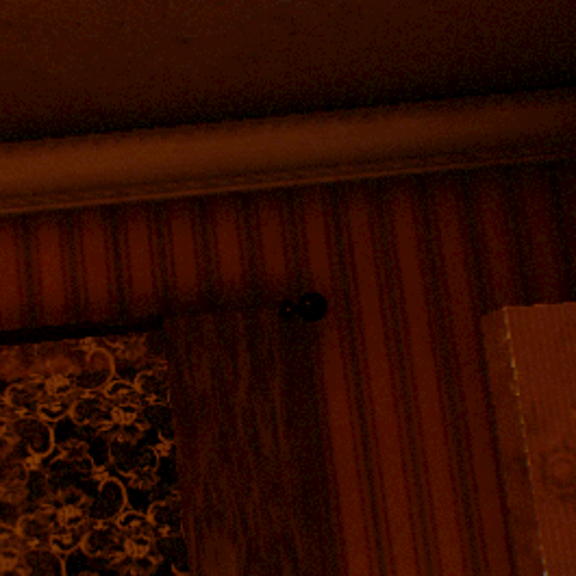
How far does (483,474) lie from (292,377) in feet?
2.45

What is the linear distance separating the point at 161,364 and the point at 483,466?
118 centimetres

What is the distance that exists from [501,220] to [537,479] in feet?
4.96

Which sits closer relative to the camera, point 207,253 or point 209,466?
point 209,466

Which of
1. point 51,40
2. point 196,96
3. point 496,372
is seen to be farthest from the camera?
point 196,96

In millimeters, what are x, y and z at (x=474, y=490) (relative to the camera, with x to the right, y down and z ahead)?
(637, 721, 2494)

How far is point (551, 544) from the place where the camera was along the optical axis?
54.2 inches

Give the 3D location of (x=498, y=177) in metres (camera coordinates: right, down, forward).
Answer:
(0.74, -0.37, 2.81)

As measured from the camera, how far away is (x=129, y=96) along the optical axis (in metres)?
2.31

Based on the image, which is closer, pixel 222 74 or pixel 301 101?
pixel 222 74

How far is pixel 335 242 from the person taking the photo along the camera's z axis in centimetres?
264

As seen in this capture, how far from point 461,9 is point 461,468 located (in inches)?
56.5

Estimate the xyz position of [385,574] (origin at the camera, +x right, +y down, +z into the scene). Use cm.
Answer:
(33, 100, 236)

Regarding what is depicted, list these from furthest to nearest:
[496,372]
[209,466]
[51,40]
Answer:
[209,466]
[51,40]
[496,372]

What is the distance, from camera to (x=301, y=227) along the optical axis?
8.65 ft

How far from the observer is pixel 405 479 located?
246cm

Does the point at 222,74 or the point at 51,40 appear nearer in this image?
the point at 51,40

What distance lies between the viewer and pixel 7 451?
230cm

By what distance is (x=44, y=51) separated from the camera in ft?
6.56

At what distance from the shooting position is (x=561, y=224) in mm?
2804

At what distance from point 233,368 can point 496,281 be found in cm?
102

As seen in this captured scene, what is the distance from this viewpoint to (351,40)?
2263 mm

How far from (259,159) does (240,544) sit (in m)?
1.35
